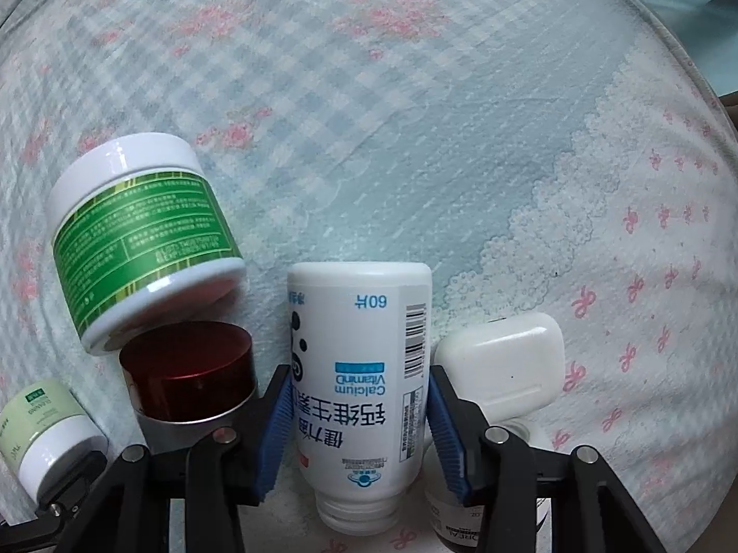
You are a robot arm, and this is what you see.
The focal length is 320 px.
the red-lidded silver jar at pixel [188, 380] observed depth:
8.0 cm
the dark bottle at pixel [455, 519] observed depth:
9.0 cm
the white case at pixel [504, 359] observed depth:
11.0 cm
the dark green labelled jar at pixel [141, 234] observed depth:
6.8 cm
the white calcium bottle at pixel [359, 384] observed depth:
8.5 cm
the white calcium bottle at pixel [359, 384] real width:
4.1 cm
